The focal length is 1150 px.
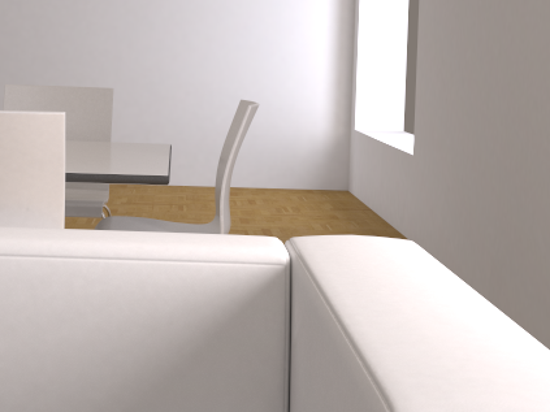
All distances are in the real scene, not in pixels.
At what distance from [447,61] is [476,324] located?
5221mm

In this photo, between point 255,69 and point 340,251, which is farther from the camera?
point 255,69

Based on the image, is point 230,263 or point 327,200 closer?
point 230,263

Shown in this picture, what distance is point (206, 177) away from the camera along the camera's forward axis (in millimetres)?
9519

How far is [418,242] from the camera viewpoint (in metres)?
6.88

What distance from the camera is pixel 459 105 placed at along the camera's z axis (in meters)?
5.91

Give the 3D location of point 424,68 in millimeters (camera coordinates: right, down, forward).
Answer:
(880, -810, 6754)

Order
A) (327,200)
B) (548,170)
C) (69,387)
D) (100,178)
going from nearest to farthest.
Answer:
(69,387) < (100,178) < (548,170) < (327,200)

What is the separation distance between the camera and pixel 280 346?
1432mm

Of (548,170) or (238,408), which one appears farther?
(548,170)

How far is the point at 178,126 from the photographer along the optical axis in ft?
31.0

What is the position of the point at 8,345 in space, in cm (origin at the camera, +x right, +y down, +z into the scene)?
(-32, 16, 140)

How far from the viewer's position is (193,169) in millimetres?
9502

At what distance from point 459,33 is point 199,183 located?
3988 millimetres

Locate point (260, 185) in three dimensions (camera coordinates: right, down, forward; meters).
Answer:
(-0.12, -0.18, 9.56)

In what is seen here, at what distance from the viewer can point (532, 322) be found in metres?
4.72

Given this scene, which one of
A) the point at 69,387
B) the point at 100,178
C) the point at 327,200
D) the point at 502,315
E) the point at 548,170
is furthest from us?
the point at 327,200

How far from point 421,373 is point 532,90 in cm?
396

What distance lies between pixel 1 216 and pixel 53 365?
1.75 meters

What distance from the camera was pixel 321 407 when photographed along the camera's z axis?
1146 millimetres

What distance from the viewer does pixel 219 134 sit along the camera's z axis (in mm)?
9479

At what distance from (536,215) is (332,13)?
5.06 metres

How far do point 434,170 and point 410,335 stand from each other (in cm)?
550
